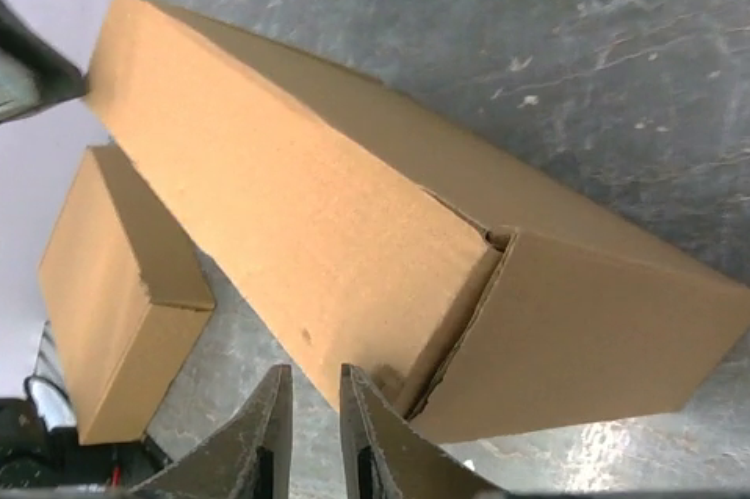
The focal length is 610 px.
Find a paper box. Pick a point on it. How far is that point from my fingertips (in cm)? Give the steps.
Where the fingertips would meet: pixel (315, 378), depth ≈ 14.9 cm
Paper box: pixel (401, 251), depth ≈ 14.5 cm
Ahead = object depth - fingertip depth = 14.5 - 14.9 = -0.4 cm
Right of the fingertips ≈ 2.0 cm
Down from the fingertips ≈ -3.0 cm
Total distance = √(ahead² + right² + down²) = √((-0.4)² + 2.0² + (-3.0)²) = 3.6 cm
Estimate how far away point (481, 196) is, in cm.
15.9
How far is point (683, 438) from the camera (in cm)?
26.0
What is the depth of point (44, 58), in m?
0.304
